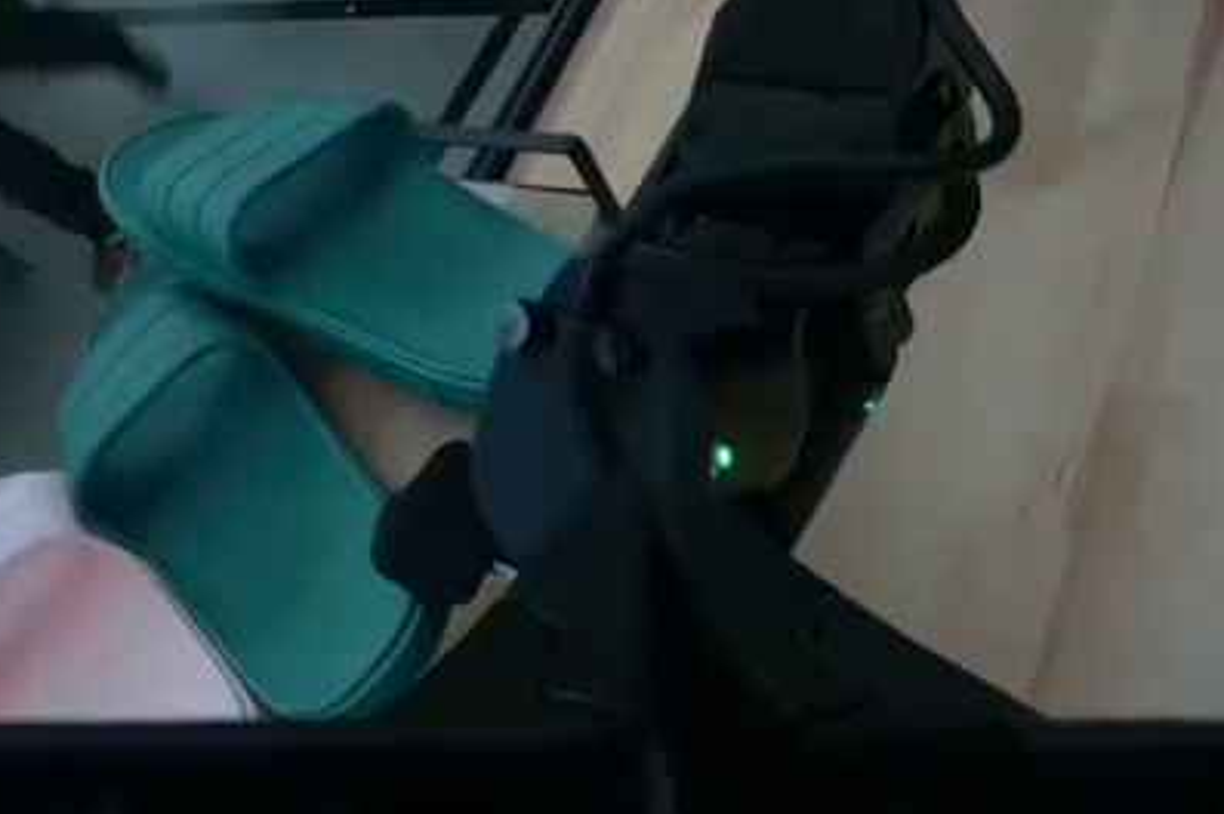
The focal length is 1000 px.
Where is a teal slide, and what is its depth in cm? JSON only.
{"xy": [285, 201], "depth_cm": 40.1}
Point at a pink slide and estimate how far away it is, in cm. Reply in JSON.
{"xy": [44, 636], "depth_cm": 39.1}
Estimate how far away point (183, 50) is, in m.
2.853
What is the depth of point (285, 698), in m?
0.326
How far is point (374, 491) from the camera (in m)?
0.358
